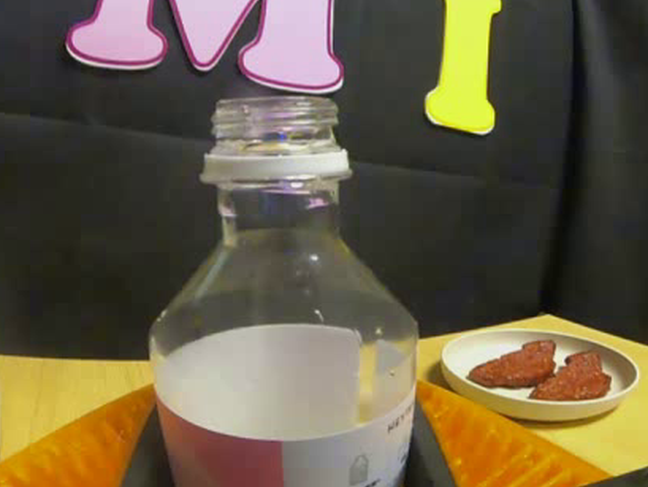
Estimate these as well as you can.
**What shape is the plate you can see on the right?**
Round, with a raised rim

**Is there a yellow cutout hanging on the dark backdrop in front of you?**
Yes, a yellow cutout is on the dark backdrop.

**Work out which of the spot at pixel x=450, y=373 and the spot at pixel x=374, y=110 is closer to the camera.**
The spot at pixel x=450, y=373

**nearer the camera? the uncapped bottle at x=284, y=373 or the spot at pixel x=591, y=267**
The uncapped bottle at x=284, y=373

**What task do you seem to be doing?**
Grasping or holding a clear bottle

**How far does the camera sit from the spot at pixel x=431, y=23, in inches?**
27.4 inches

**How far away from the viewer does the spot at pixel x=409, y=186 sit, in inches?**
28.4 inches

